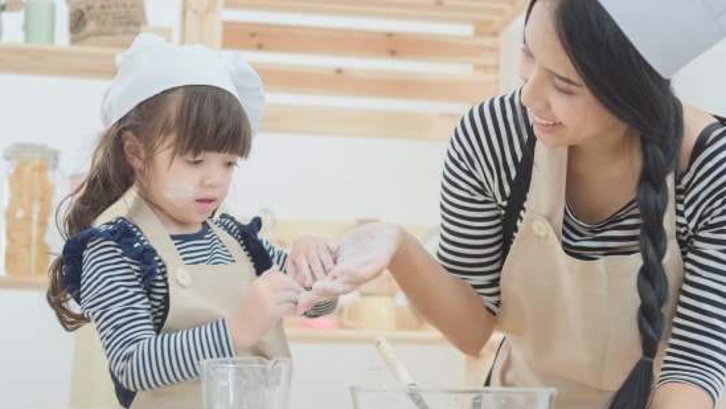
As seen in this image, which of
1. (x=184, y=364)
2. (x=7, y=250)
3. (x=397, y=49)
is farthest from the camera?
(x=397, y=49)

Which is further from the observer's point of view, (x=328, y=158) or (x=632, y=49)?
(x=328, y=158)

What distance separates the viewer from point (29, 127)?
2.55 meters

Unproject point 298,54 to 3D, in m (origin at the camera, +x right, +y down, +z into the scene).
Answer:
(-0.18, -0.41, 2.70)

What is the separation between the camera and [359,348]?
2.82m

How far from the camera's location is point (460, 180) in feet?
3.76

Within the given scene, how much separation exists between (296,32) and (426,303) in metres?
1.47

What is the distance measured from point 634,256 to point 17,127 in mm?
1919

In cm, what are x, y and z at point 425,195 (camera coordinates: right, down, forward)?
(18, -3, 292)

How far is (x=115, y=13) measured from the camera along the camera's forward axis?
1.85 meters

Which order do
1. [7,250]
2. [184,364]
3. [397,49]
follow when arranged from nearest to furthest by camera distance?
[184,364] → [7,250] → [397,49]

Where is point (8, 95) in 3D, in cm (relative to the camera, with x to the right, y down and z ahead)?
(-93, -28, 256)

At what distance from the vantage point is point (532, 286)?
3.66ft

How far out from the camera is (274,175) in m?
2.79

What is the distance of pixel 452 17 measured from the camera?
2.53 meters

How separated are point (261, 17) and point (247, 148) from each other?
1.78 m

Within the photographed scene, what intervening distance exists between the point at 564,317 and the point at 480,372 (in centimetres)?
129

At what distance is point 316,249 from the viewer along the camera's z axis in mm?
1005

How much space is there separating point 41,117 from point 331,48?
0.78 m

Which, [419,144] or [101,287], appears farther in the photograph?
[419,144]

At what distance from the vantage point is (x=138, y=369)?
957mm

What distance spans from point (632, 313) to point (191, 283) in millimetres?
489

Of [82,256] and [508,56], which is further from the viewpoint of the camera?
[508,56]
